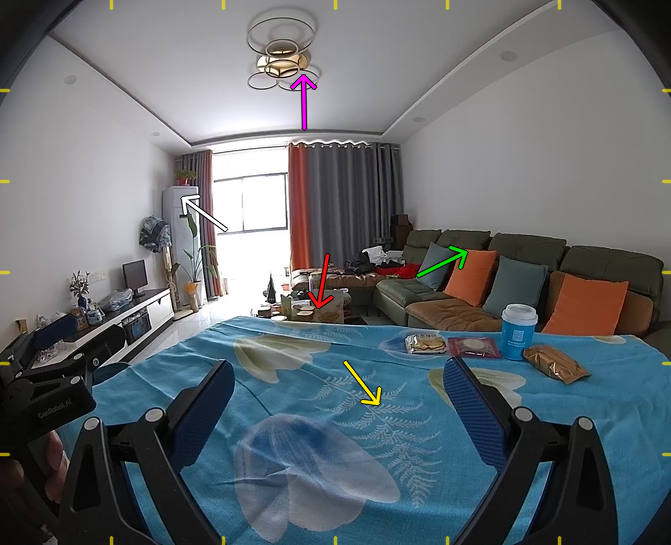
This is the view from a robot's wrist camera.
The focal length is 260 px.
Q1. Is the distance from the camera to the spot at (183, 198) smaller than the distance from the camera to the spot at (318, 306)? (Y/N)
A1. N

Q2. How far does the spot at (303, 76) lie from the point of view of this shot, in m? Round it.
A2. 1.7

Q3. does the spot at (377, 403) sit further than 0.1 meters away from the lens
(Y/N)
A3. Y

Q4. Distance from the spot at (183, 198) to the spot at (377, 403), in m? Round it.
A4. 3.6

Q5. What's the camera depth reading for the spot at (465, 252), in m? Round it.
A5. 1.8

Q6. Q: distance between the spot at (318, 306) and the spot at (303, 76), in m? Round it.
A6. 2.1

